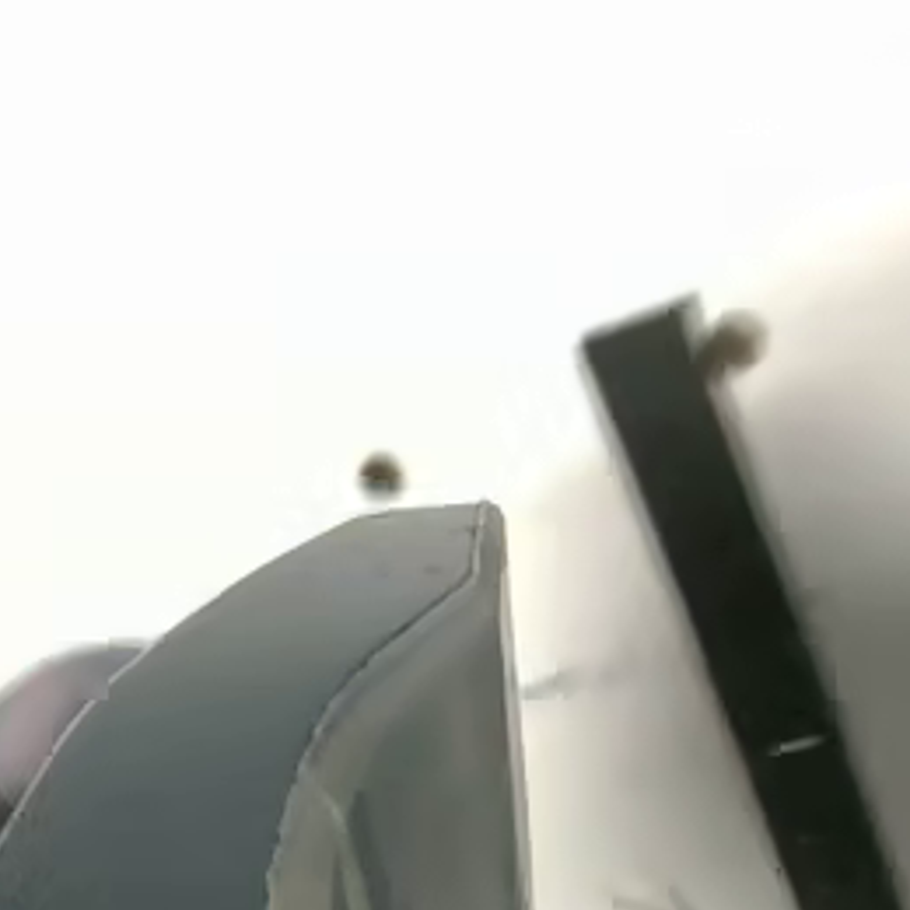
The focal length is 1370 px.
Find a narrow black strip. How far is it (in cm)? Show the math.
Position in the image: (652, 383)
Edge pixels: (722, 699), (818, 665)
Apparent size = sqrt((818 - 722)**2 + (699 - 665)**2) = 102 px
Physical size ~ 1.8 cm
Distance from the camera = focal length * physical size / apparent size = 1370 * 1.8 / 102 = 24.2 cm
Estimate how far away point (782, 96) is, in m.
0.20
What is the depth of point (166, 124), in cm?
22.0
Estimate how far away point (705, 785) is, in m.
0.25
